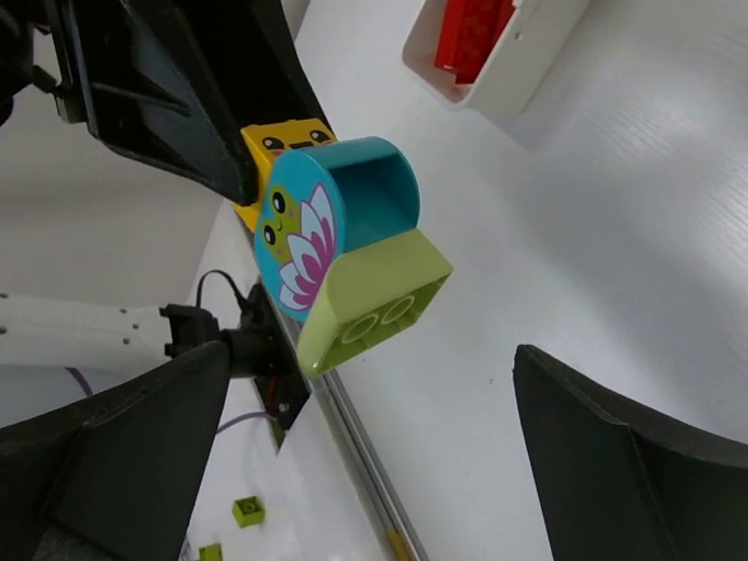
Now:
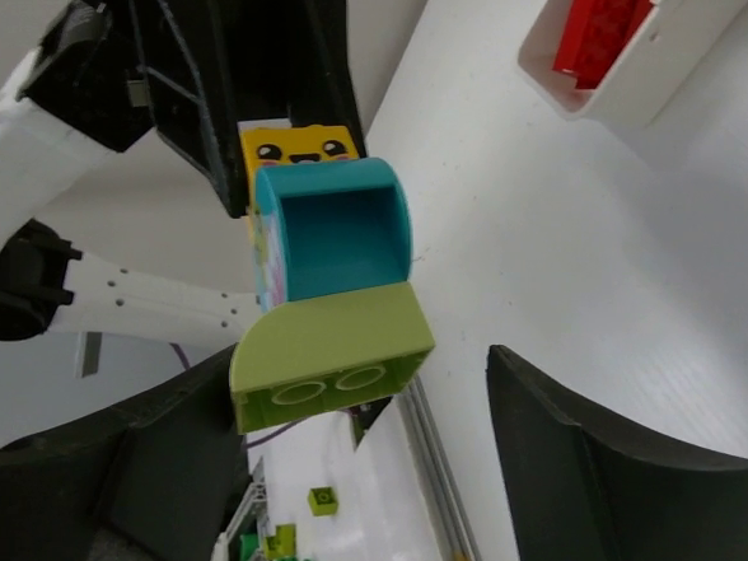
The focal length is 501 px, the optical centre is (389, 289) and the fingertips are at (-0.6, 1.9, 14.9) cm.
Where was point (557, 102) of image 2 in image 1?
[441, 94]
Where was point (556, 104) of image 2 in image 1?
[441, 97]
